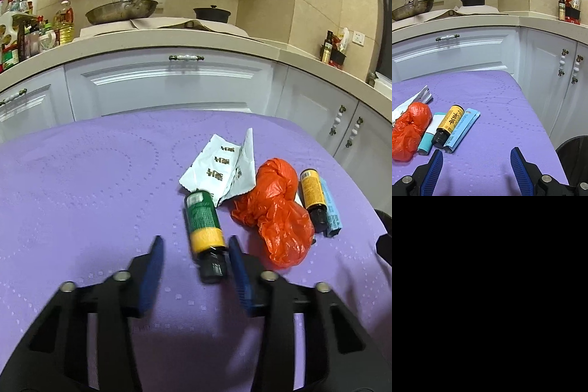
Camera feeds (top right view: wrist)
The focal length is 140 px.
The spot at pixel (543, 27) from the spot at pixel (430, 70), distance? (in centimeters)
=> The distance is about 59.9cm.
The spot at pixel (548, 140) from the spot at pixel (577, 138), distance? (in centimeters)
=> The distance is about 15.2cm.
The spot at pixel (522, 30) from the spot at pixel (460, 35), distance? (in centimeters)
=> The distance is about 34.7cm.
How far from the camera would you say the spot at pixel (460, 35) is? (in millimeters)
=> 647mm from the camera.
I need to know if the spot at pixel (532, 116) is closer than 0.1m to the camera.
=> no
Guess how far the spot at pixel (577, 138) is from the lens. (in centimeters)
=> I'd estimate 27.3cm.
